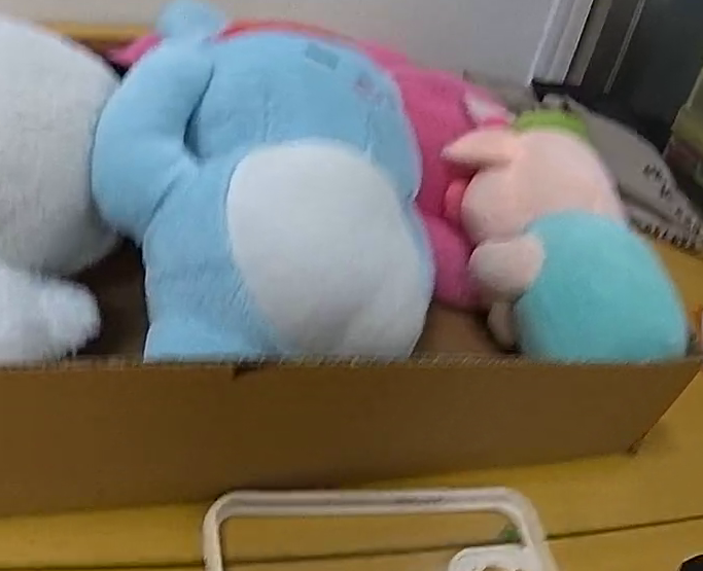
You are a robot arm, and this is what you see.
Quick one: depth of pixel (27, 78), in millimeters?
~199 millimeters
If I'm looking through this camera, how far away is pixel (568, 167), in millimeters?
~328 millimeters
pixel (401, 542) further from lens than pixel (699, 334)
no
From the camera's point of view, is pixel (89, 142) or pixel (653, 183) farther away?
pixel (653, 183)
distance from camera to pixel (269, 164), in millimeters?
~222 millimeters
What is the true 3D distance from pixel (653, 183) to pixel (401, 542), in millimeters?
~662 millimeters
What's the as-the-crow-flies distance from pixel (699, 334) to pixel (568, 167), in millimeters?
~286 millimeters
